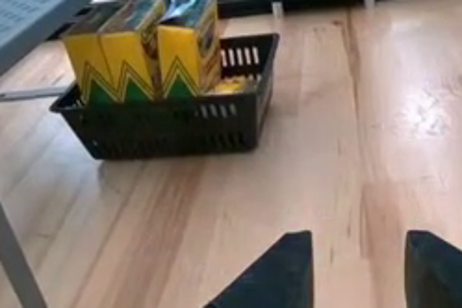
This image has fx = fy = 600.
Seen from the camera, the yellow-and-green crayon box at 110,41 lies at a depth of 413 mm.
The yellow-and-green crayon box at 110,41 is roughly 63 mm across.
